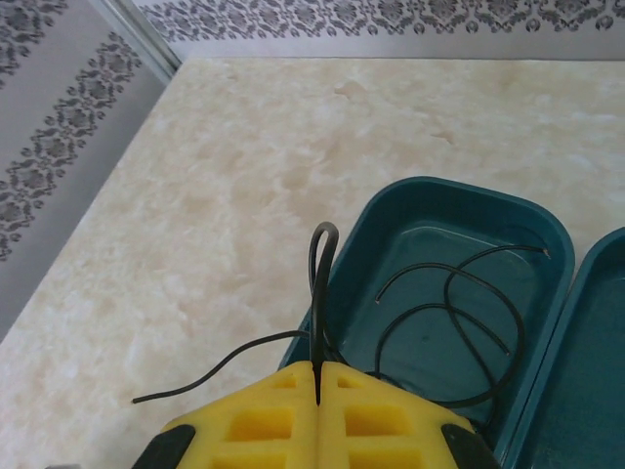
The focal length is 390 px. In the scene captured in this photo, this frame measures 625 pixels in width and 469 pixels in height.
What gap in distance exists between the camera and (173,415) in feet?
1.316

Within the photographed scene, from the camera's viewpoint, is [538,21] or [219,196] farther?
[219,196]

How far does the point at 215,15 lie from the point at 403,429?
64.5 cm

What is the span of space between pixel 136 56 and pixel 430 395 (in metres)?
0.713

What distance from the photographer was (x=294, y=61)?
578 millimetres

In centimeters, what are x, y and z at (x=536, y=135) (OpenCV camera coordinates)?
(22.4, -10.3, 38.1)

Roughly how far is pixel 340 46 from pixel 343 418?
0.543 metres

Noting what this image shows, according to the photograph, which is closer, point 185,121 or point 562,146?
point 562,146

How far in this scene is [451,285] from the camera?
34.7cm

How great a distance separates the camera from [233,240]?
0.472m

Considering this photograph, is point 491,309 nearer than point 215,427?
No

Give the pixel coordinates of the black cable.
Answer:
(316,282)

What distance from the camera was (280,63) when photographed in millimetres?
588

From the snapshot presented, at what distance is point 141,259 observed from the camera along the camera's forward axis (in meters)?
0.520

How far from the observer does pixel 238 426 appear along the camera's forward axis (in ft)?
0.228

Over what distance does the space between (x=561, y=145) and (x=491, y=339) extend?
0.666ft

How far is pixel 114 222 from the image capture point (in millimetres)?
576

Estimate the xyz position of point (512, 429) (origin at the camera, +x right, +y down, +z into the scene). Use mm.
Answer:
(123, 117, 234)
